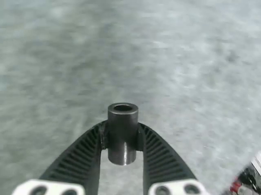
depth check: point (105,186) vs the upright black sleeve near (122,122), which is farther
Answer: point (105,186)
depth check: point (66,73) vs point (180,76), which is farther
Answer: point (180,76)
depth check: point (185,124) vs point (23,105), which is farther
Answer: point (185,124)
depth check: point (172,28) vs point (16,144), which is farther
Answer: point (172,28)
